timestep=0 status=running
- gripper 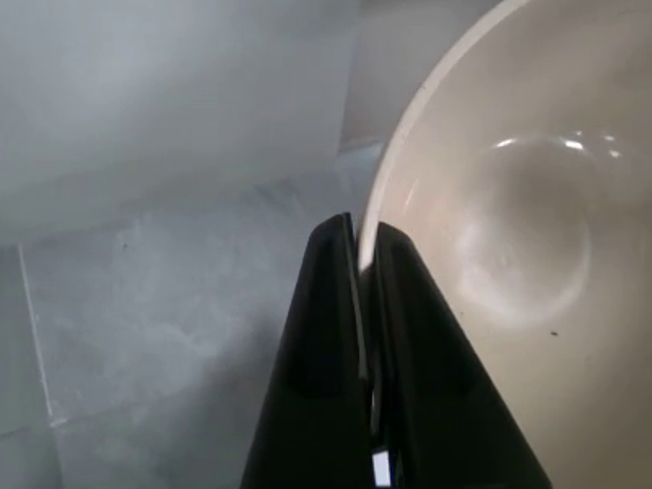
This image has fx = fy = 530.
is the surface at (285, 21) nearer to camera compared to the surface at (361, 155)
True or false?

True.

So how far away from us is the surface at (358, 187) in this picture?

Approximately 0.765 m.

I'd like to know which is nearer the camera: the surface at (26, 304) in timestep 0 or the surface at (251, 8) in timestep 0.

The surface at (251, 8) in timestep 0.

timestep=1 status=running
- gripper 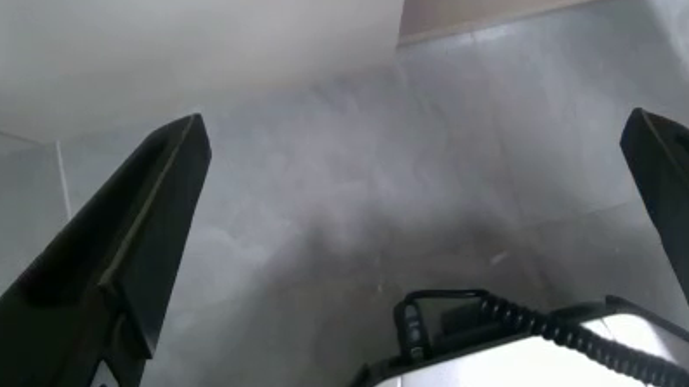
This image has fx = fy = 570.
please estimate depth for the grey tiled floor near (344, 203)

Approximately 0.749 m.

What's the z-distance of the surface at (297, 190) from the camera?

Approximately 0.750 m.

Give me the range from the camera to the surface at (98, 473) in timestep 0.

Approximately 0.696 m.

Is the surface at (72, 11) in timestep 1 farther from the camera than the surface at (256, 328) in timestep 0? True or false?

False.

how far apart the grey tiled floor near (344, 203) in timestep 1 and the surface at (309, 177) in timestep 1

Approximately 0.057 m.

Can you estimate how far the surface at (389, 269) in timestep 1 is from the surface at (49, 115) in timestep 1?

Approximately 0.430 m.

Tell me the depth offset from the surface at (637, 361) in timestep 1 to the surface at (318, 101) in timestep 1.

Approximately 0.288 m.

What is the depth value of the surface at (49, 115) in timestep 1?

Approximately 0.581 m.

